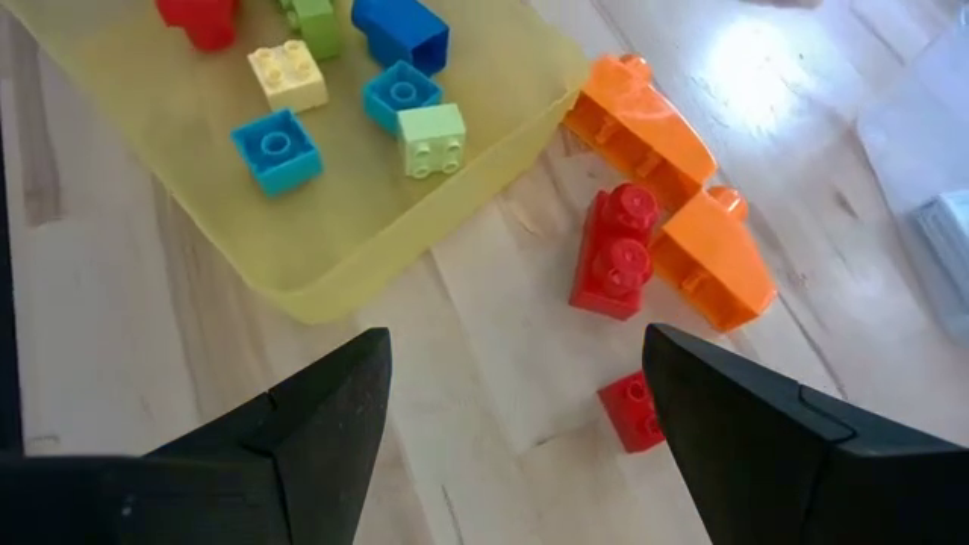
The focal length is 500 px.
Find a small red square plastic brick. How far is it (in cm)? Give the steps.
Pixel: (624, 395)
Opposite edges: (619, 382), (650, 447)
Size in the image = sqrt((650 - 619)^2 + (447 - 382)^2) = 72 px
Actual size: about 3.0 cm
Depth = focal length * actual size / size in the image = 500 * 3.0 / 72 = 20.8 cm
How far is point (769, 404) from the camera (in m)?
0.069
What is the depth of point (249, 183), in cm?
26.0
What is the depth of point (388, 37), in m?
0.273
